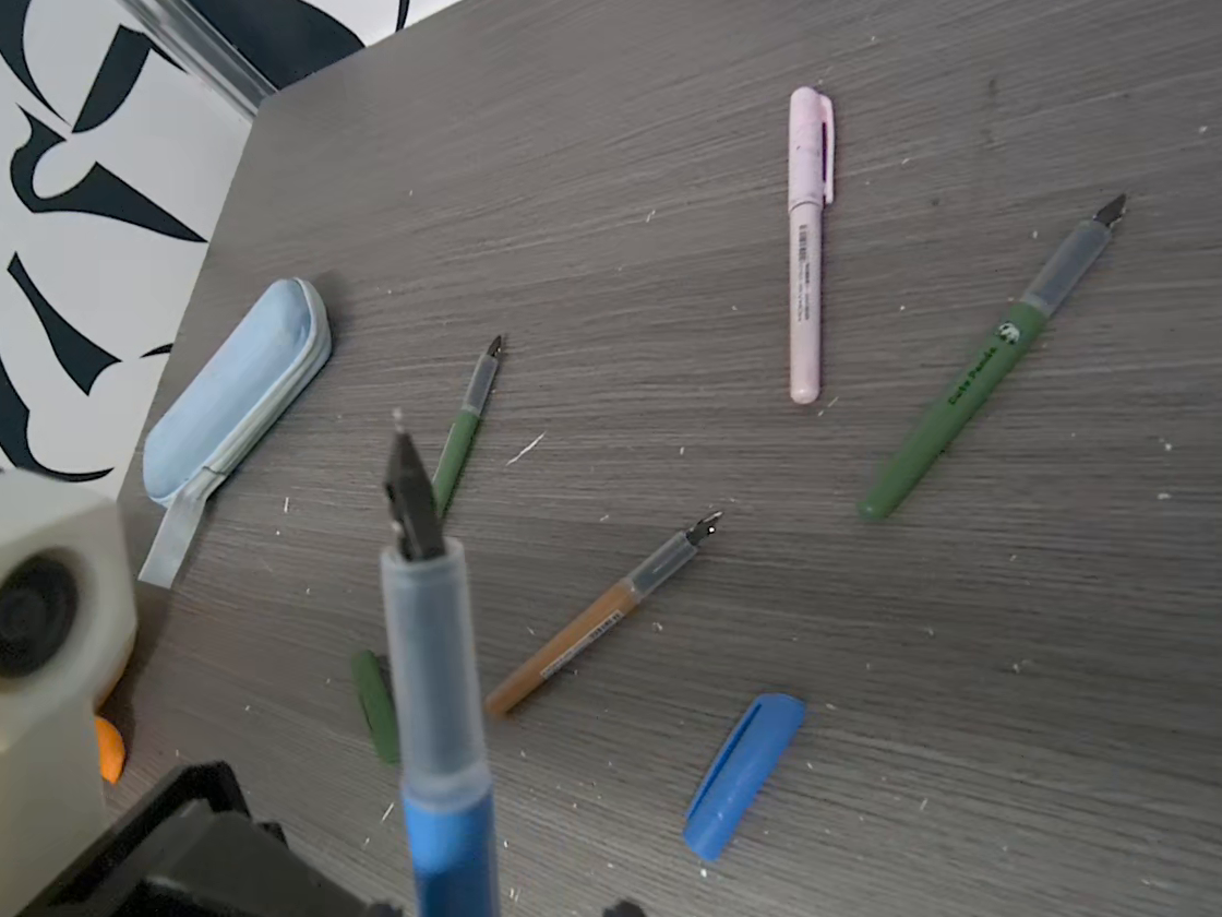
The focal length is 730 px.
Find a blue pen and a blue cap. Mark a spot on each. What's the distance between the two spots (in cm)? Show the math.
Blue pen: at (446, 781), depth: about 8.6 cm
Blue cap: at (759, 740), depth: about 24.7 cm
Difference across the image: about 10.0 cm
Depth difference = 24.7 - 8.6 = 16.1 cm
Total distance = sqrt(difference across the image^2 + depth difference^2) = sqrt(10.0^2 + 16.1^2) = 19.0 cm
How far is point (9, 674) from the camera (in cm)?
10.7
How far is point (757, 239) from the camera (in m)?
0.321
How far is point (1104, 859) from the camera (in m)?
0.194
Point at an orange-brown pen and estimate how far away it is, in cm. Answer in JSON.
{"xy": [679, 549], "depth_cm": 29.0}
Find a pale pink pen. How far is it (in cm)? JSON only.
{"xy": [810, 158], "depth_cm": 30.6}
